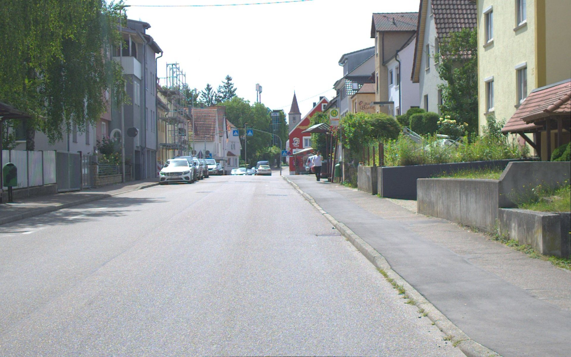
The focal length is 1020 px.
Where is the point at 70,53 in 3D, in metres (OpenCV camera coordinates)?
(-6.56, -3.70, 31.31)

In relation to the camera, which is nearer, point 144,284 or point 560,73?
point 144,284

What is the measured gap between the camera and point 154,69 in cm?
6897

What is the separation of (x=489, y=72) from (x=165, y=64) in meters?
38.4

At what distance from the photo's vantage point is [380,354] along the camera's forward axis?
25.5ft

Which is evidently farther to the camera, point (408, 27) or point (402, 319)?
point (408, 27)

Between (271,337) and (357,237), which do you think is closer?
(271,337)

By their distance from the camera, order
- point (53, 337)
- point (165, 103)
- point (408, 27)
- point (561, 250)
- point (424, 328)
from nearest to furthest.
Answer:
1. point (53, 337)
2. point (424, 328)
3. point (561, 250)
4. point (408, 27)
5. point (165, 103)

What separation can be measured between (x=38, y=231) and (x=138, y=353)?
43.4 feet

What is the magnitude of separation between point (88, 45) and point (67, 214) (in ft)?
44.7

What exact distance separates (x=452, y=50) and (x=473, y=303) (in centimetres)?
3861

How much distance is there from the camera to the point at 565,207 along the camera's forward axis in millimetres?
14502

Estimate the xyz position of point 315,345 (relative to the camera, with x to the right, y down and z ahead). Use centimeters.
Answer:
(25, 134, 807)

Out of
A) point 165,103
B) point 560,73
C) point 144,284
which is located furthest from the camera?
point 165,103

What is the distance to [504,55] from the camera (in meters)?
40.4

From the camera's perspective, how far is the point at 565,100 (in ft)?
82.0

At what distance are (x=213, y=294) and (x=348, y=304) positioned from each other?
1543 mm

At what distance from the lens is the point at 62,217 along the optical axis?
81.7ft

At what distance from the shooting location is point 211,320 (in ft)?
30.2

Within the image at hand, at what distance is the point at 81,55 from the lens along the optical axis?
1481 inches

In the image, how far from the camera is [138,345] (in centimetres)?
798

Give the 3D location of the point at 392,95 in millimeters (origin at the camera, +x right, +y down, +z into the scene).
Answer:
(7683, -5565, 71832)

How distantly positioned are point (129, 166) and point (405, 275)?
46.5 metres
